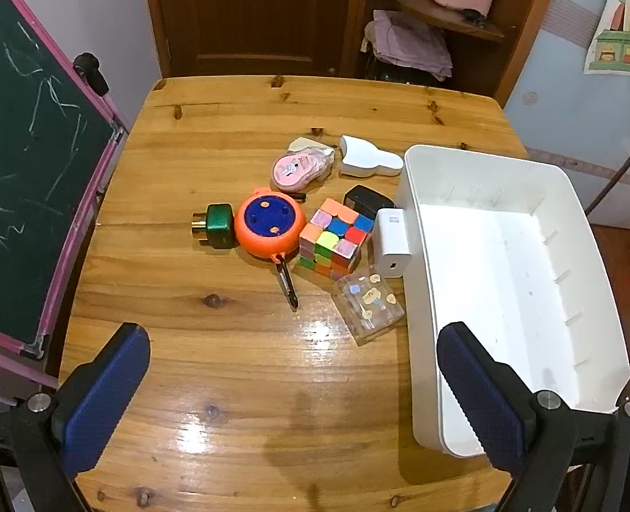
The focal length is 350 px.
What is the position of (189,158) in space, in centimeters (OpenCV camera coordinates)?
(-16.8, -13.0, 44.1)

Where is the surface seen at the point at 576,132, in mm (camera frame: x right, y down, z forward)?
(890, -384, 892)

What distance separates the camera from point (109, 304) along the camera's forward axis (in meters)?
0.33

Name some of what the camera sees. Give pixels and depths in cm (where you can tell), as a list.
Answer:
- black box (367,198): 40.2 cm
- wooden table (232,376): 31.3 cm
- colourful puzzle cube (335,237): 33.4 cm
- white charger (391,243): 34.1 cm
- clear box (368,302)
- empty white bin (507,284): 38.4 cm

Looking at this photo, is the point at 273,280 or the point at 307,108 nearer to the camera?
the point at 273,280

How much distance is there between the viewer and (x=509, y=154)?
0.51 metres

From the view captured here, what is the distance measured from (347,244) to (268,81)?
0.37 meters

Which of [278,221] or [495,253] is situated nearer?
[278,221]

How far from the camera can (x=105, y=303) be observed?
332mm

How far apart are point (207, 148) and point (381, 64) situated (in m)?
0.87

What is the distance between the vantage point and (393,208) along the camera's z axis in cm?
39.7

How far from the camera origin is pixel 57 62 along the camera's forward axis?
1.453ft

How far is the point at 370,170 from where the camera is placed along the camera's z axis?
436mm

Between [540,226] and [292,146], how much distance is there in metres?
0.37

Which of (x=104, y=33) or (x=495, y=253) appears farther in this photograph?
(x=104, y=33)

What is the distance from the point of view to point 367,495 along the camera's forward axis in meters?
0.27

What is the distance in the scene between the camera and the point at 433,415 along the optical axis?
0.813ft

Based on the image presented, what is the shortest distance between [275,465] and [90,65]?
71.7cm
